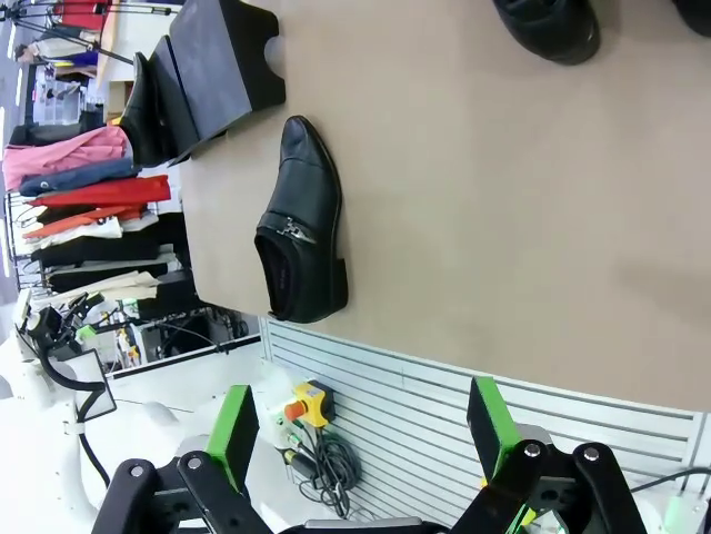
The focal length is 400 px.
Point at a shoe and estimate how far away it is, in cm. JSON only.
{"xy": [294, 241], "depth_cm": 48.3}
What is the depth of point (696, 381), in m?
0.233
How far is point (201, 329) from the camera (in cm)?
343.7
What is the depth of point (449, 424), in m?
0.625
